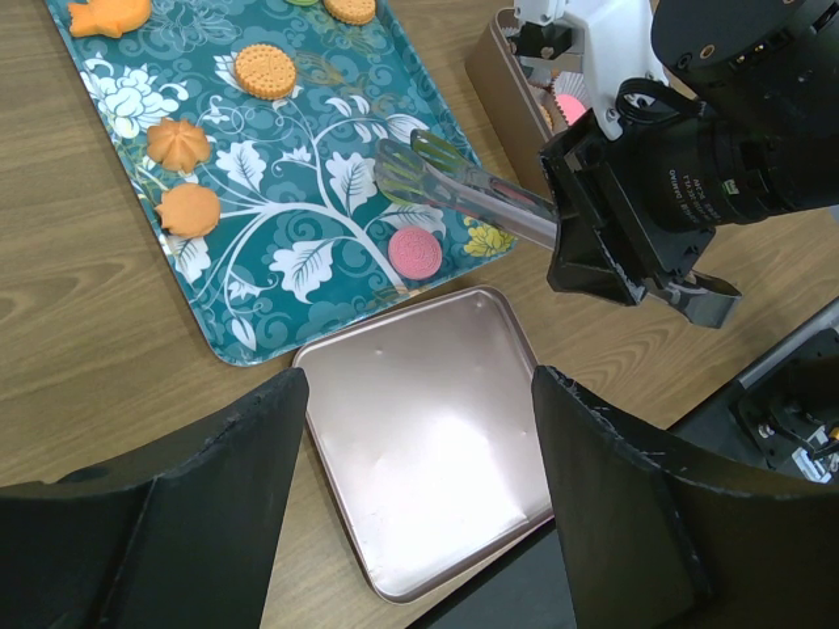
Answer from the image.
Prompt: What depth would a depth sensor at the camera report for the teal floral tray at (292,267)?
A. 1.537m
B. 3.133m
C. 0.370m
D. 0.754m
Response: C

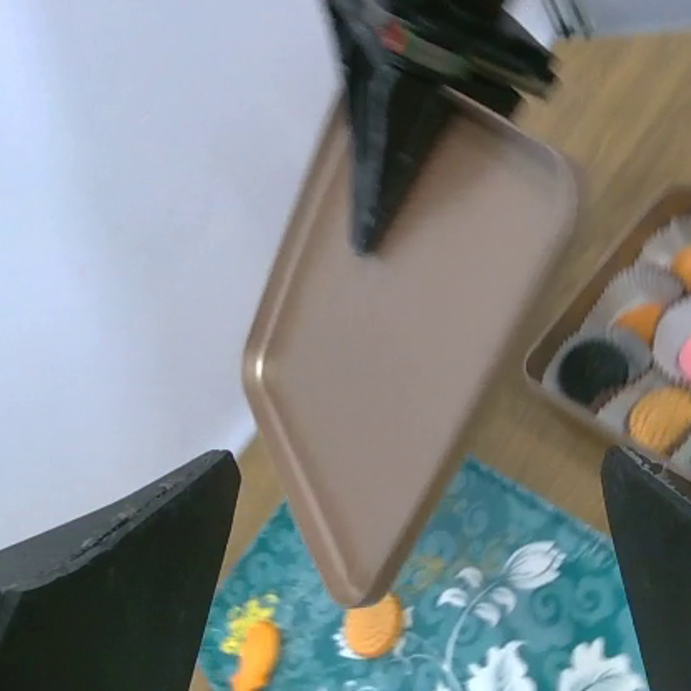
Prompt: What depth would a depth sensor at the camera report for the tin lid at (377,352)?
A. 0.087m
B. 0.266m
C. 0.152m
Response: B

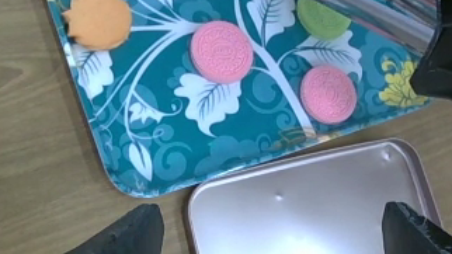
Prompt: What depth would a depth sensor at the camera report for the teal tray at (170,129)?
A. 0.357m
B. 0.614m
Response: A

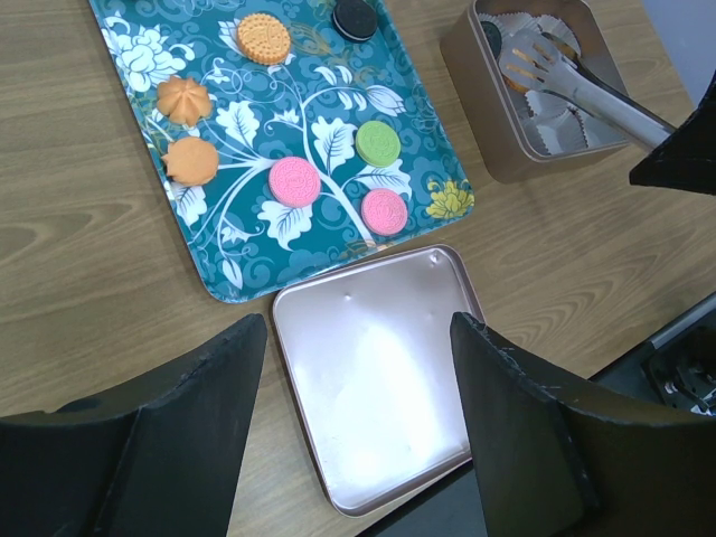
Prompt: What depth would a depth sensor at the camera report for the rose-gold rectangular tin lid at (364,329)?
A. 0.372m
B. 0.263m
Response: A

